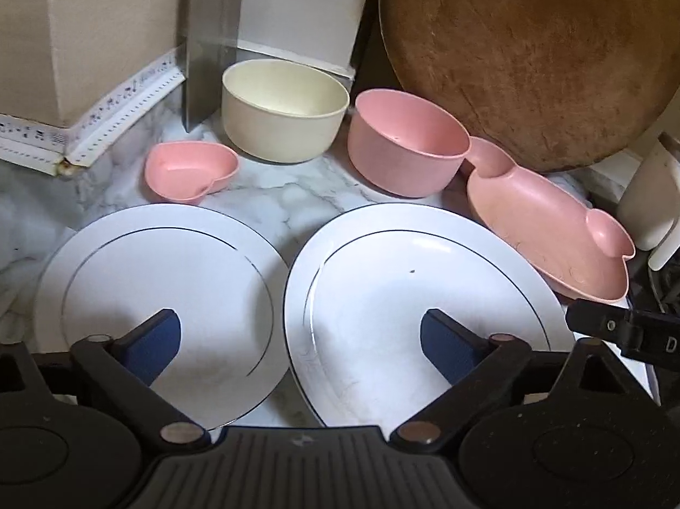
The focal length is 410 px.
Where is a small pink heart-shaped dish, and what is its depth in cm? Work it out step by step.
Pixel: (190, 170)
Edge pixels: (143, 171), (236, 171)
Size in the image = 236 - 143 = 93 px
True size ≈ 7.3 cm
Depth = focal length × true size / size in the image = 410 × 7.3 / 93 = 32.2 cm
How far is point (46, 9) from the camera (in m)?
0.162
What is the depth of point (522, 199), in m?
0.387
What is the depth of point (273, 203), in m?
0.321
